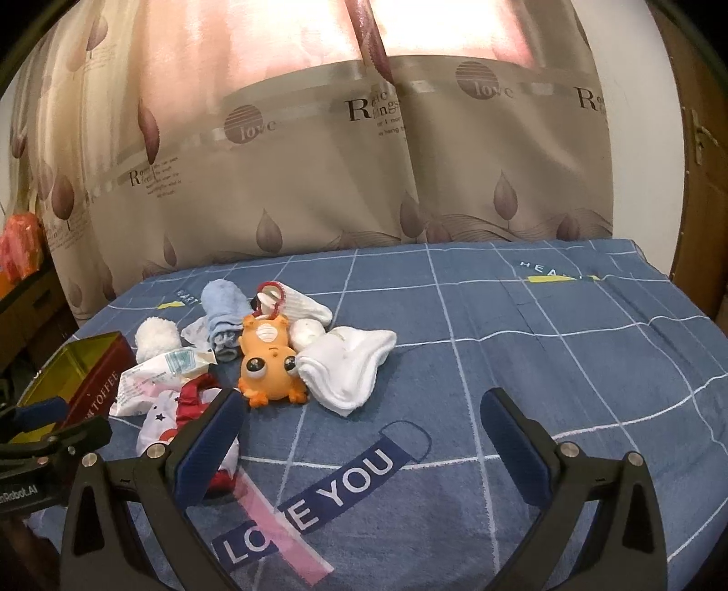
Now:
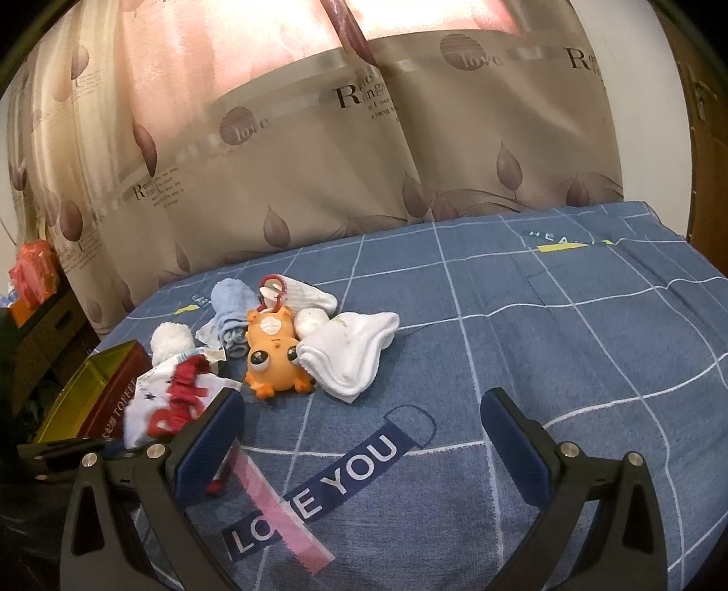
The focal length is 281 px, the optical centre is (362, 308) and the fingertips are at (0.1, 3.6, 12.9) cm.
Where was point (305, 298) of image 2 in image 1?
[302, 308]
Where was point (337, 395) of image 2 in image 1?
[333, 408]
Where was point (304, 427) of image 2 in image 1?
[297, 438]
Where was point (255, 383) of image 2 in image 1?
[249, 390]
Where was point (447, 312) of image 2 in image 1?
[441, 333]
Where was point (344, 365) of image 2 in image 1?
[344, 379]
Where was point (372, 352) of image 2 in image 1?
[371, 368]
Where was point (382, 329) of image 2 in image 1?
[381, 346]
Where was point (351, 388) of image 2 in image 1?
[348, 402]
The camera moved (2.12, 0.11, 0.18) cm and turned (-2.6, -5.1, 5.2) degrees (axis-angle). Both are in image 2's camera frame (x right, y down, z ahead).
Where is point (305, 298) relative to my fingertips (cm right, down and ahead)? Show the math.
In image 1: (302, 308)
Lens distortion: small
Without the rotation = (302, 308) rotated by (2.6, 5.1, -5.2) degrees = (327, 300)
Shift in x = 327 - 305 = 22 px
Pixels from centre = 327 - 362 = -35 px
Depth = (focal length * move right - pixels from centre * move ahead) / shift = (281 * 2.12 - (-35) * 0.18) / 22 = (595.72 - (-6.3)) / 22 = 602.02 / 22 = 27.4 cm
Right of the camera = (x - centre x) * depth / focal length = (305 - 362) * 27.4 / 281 = -5.6 cm
Down from the camera = (y - centre y) * depth / focal length = (298 - 308) * 27.4 / 281 = -1.0 cm
Offset = (right, down, depth) - fingertips = (-5.6, -1.0, 27.4) - (0.1, 3.6, 12.9) = (-5.7, -4.6, 14.5) cm
Between the fingers? no
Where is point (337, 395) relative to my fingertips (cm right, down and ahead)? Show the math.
In image 1: (333, 408)
Lens distortion: small
Without the rotation = (333, 408) rotated by (2.6, 5.1, -5.2) degrees = (367, 395)
Shift in x = 367 - 337 = 30 px
Pixels from centre = 367 - 362 = 5 px
Depth = (focal length * move right - pixels from centre * move ahead) / shift = (281 * 2.12 - 5 * 0.18) / 30 = (595.72 - 0.9) / 30 = 594.82 / 30 = 19.8 cm
Right of the camera ~ -1.8 cm
Down from the camera ~ 6.3 cm
Offset = (right, down, depth) - fingertips = (-1.8, 6.3, 19.8) - (0.1, 3.6, 12.9) = (-1.9, 2.7, 6.9) cm
Between the fingers? no
